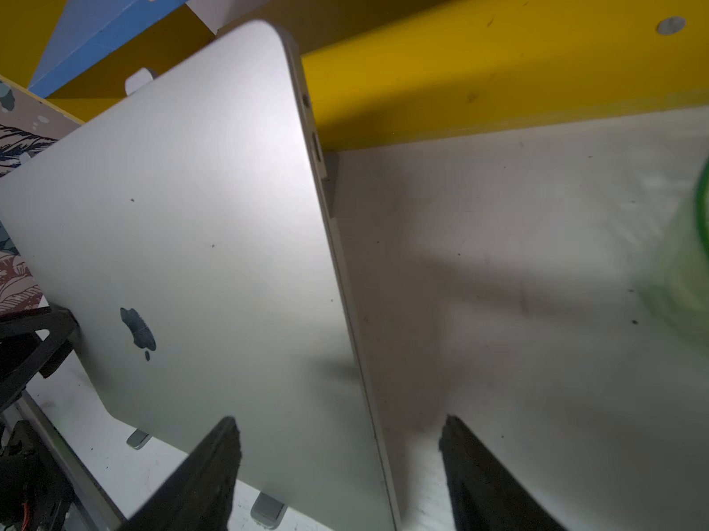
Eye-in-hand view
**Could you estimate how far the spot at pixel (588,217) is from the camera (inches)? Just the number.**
6.2

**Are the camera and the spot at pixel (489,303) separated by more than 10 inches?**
No.

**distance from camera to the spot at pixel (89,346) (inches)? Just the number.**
8.6

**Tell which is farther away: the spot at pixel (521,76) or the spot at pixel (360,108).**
spot at pixel (360,108)

